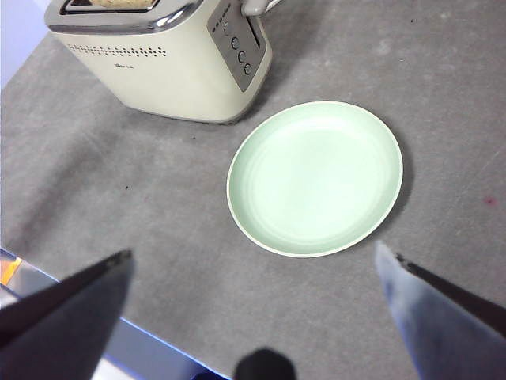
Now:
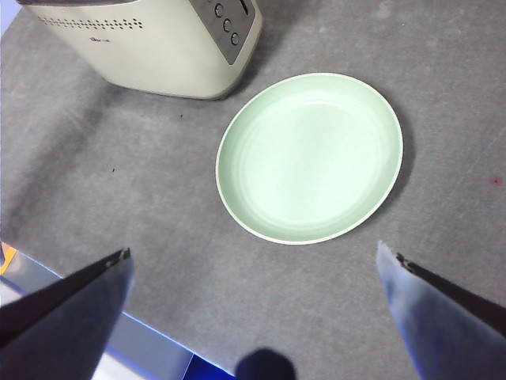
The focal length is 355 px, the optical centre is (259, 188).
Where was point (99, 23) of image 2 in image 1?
[125, 50]
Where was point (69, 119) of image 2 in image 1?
[85, 139]
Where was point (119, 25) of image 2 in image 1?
[144, 53]
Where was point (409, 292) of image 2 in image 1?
on the gripper
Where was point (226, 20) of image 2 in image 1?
[241, 52]
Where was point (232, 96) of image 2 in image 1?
[242, 121]
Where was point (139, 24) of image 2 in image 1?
[163, 52]
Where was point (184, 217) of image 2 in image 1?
[194, 232]
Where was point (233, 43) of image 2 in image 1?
[246, 72]
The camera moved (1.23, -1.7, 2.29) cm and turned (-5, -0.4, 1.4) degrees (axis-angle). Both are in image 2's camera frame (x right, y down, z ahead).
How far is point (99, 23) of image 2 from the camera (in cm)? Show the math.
In image 1: (125, 50)
Lens distortion: small
Without the rotation = (125, 50) rotated by (5, 0.4, -1.4) degrees = (119, 17)
Parallax in x = 119 − 99 = 20 px
Pixels from centre = 119 − 259 = -140 px
Depth = (focal length × move right − pixels from centre × move ahead) / parallax = (355 × 1.23 − (-140) × 2.29) / 20 = (436.65 − (-320.6)) / 20 = 757.25 / 20 = 37.9 cm
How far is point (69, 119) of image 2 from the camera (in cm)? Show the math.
In image 1: (85, 139)
Lens distortion: small
Without the rotation = (85, 139) rotated by (5, 0.4, -1.4) degrees = (84, 112)
Parallax in x = 84 − 69 = 15 px
Pixels from centre = 84 − 259 = -175 px
Depth = (focal length × move right − pixels from centre × move ahead) / parallax = (355 × 1.23 − (-175) × 2.29) / 15 = (436.65 − (-400.75)) / 15 = 837.4 / 15 = 55.8 cm
